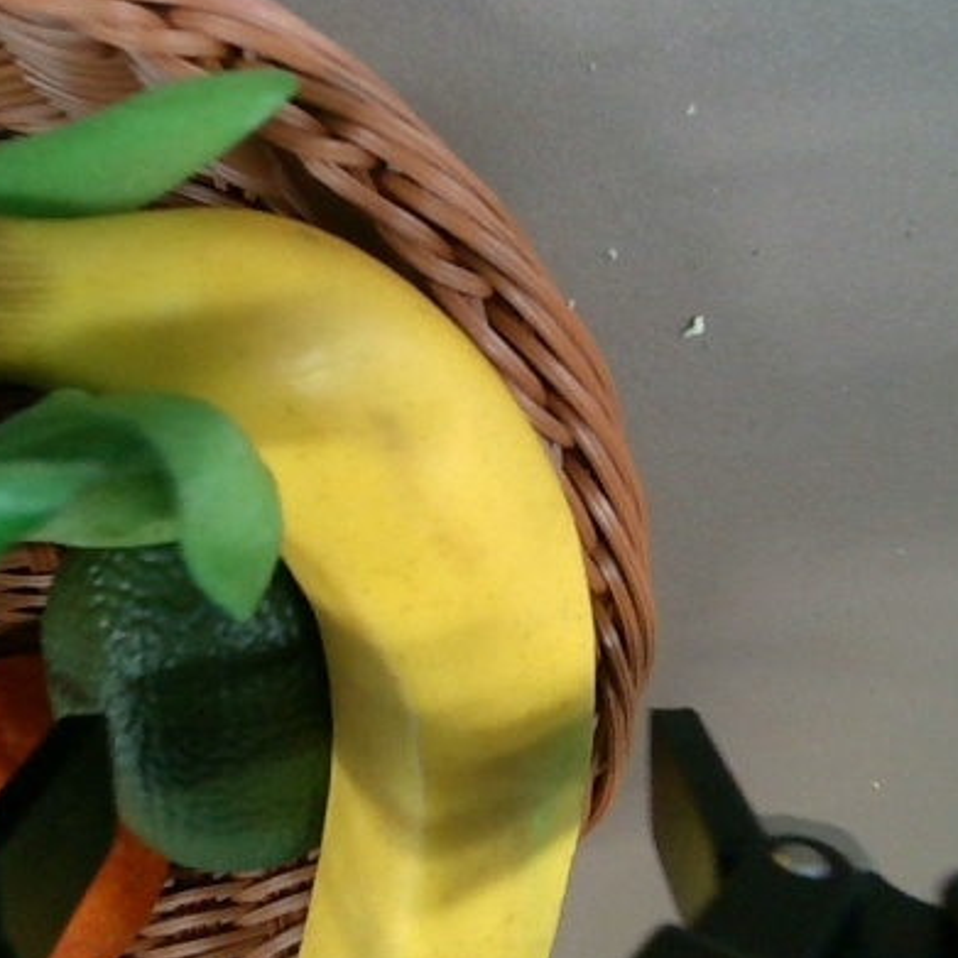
Q1. left/right distance from the fingertips to the long yellow banana at (429, 530)
Give it in centimeters.
A1. Right: 0.9 centimetres

Q2. From the end effector's own viewpoint, up or down to point at the long yellow banana at (429, 530)?
A2. Up

